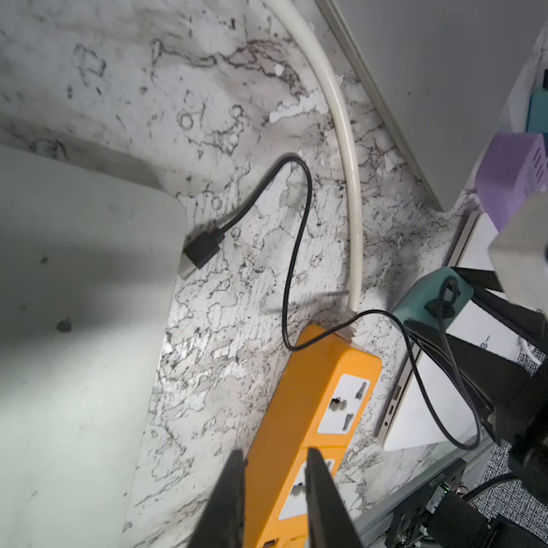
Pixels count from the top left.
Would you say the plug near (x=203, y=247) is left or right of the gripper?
Confirmed: left.
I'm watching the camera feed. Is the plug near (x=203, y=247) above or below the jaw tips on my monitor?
In the picture, the plug near (x=203, y=247) is above the jaw tips.
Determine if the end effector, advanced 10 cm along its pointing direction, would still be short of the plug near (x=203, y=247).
no
